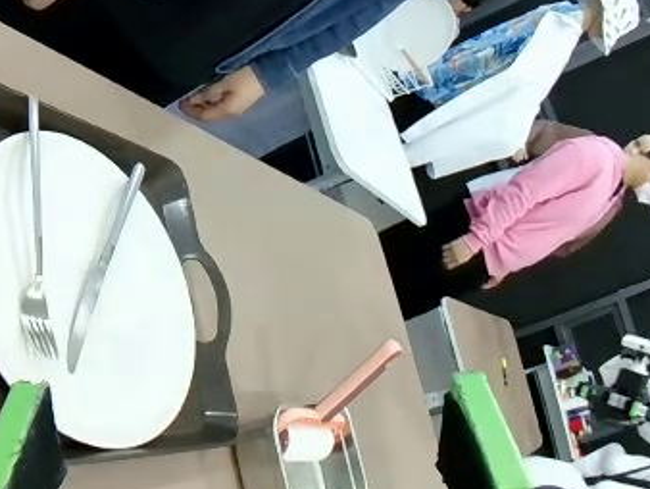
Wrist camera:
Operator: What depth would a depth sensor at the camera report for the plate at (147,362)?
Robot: ~0.55m
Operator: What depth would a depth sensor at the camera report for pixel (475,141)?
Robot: ~2.21m
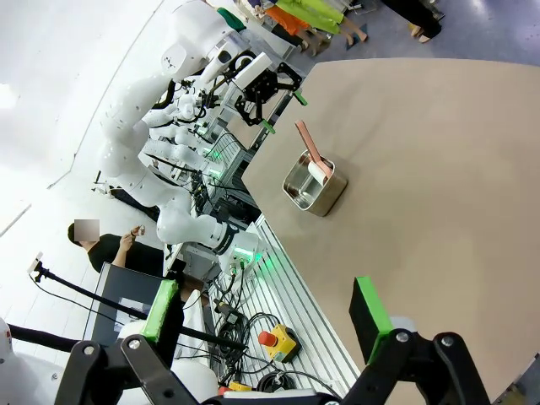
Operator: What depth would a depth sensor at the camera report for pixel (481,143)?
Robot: ~0.41m
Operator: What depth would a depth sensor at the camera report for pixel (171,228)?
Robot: ~1.02m
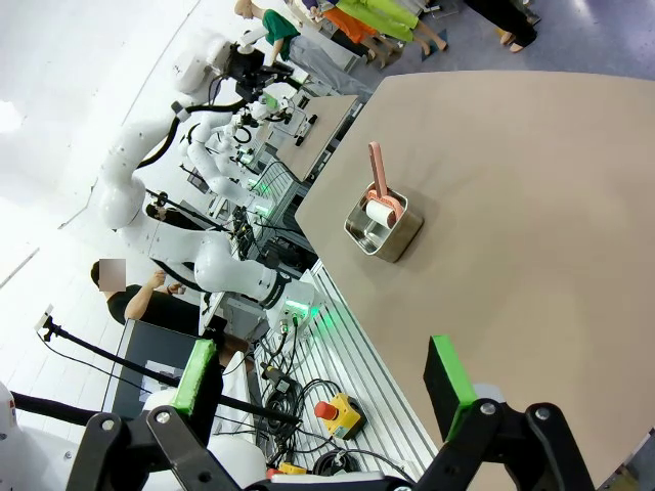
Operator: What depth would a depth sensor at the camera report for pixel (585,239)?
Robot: ~0.38m
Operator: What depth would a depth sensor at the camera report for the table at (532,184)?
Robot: ~0.49m
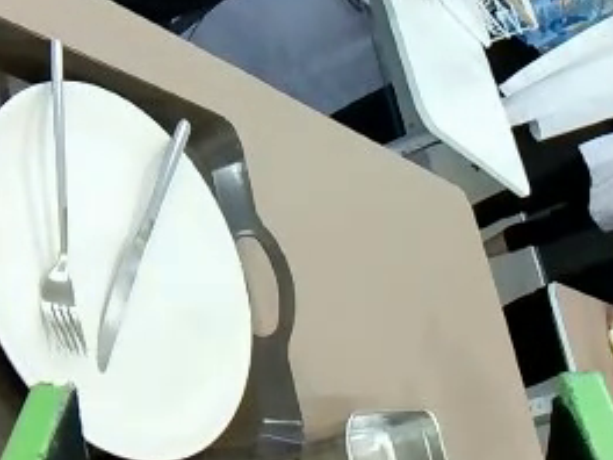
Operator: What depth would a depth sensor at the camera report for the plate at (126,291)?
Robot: ~0.53m
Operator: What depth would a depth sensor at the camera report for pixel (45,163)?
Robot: ~0.51m
